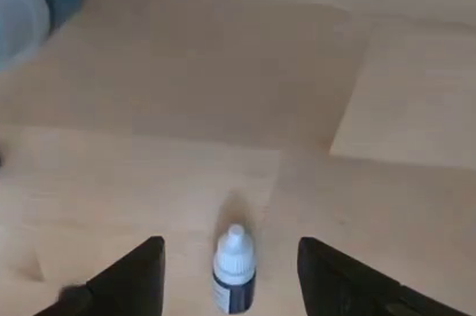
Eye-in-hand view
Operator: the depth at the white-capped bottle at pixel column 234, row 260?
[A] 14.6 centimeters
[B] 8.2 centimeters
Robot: [A] 14.6 centimeters
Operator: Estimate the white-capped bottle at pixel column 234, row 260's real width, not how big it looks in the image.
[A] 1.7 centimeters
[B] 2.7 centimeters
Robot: [A] 1.7 centimeters
